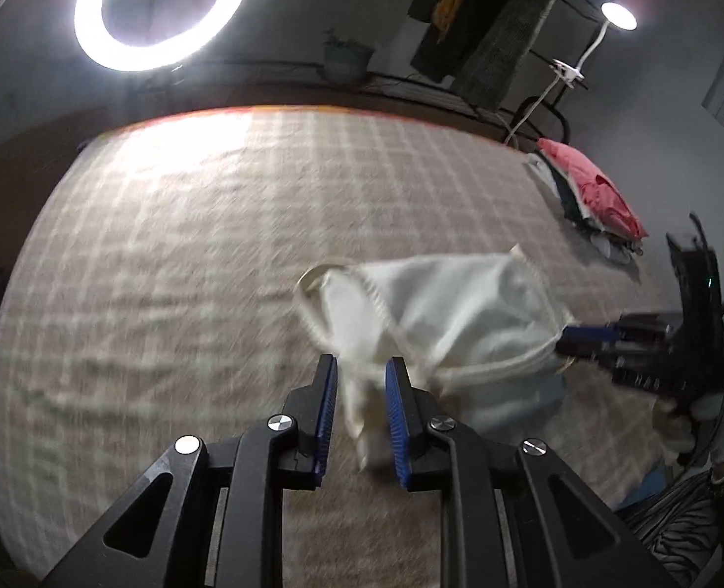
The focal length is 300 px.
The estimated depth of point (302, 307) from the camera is 244 mm.
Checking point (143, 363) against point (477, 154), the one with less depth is point (143, 363).
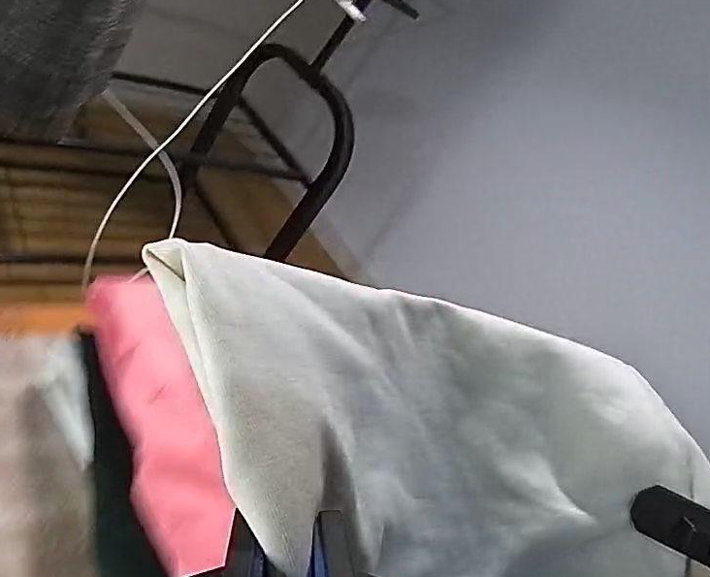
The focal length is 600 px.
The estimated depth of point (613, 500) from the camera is 195 mm.
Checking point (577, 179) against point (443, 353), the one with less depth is point (443, 353).
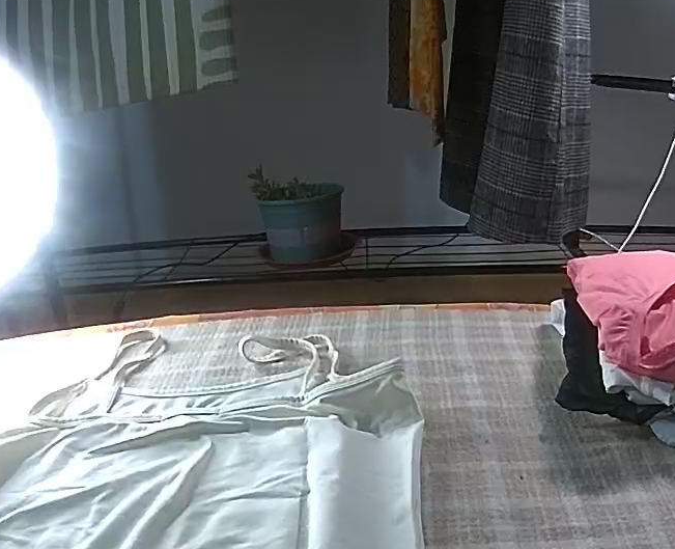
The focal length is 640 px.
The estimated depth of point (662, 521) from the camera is 335 mm.
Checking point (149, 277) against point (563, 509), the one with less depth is point (563, 509).
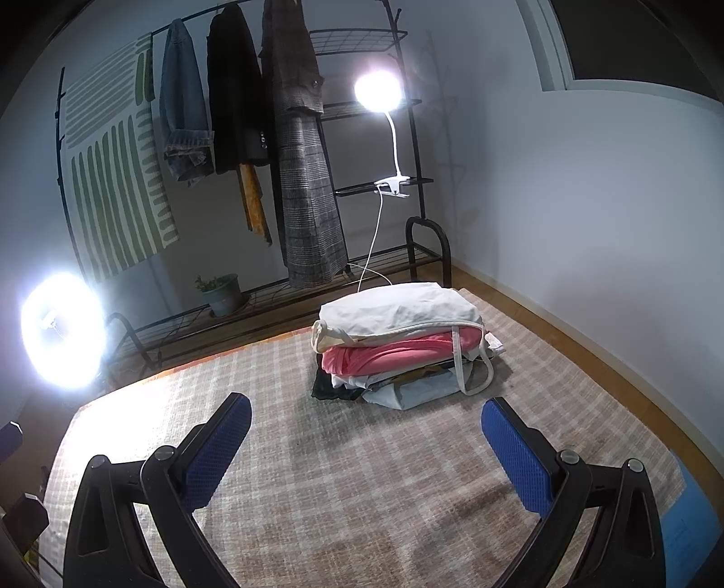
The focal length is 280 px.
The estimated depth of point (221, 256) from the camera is 1335 mm.
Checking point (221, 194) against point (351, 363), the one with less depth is point (351, 363).
